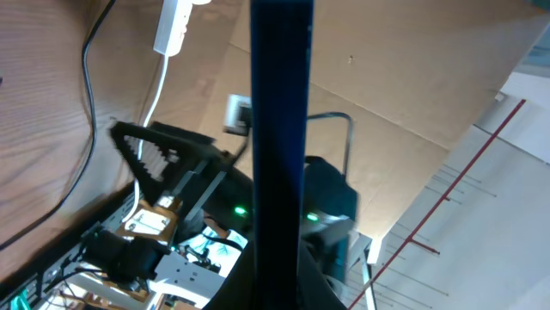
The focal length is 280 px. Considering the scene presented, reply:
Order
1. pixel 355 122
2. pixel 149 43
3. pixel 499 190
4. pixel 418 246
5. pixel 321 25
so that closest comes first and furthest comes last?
pixel 149 43, pixel 321 25, pixel 355 122, pixel 499 190, pixel 418 246

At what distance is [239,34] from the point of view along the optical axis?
86.6 cm

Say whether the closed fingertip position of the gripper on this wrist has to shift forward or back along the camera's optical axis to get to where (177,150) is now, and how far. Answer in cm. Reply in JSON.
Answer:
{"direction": "forward", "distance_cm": 14.3}

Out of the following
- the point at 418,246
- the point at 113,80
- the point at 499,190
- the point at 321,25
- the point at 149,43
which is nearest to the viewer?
the point at 113,80

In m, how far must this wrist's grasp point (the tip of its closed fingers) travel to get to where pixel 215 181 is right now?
0.18

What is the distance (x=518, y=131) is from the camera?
2.56 meters

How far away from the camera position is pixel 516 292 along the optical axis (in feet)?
9.08

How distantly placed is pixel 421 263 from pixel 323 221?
386.5 cm

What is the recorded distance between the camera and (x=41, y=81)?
300mm

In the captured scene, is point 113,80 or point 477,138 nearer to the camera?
point 113,80

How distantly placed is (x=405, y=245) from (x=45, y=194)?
148.05 inches

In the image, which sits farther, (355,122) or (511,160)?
(511,160)

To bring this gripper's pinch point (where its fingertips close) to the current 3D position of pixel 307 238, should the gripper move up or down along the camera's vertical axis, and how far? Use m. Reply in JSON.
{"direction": "down", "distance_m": 0.045}

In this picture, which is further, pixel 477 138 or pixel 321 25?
pixel 477 138

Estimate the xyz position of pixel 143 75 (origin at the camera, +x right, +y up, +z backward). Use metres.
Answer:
(-0.235, 0.140, -0.487)

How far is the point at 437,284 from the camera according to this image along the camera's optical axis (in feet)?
11.31

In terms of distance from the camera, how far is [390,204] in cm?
97.5

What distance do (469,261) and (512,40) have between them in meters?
3.34

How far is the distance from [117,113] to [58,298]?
1.068 feet

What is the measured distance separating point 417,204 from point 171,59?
3.40 metres

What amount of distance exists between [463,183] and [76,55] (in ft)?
11.89

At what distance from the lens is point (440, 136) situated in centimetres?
85.5

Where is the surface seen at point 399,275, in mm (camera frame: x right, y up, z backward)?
(1564, -1541, -3548)

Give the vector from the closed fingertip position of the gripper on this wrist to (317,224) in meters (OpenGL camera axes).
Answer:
(0.036, -0.026, -0.148)

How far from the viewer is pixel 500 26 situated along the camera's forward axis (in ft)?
2.37

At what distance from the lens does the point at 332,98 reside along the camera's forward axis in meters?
0.88

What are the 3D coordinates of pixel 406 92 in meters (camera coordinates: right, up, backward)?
(0.386, 0.187, -0.831)
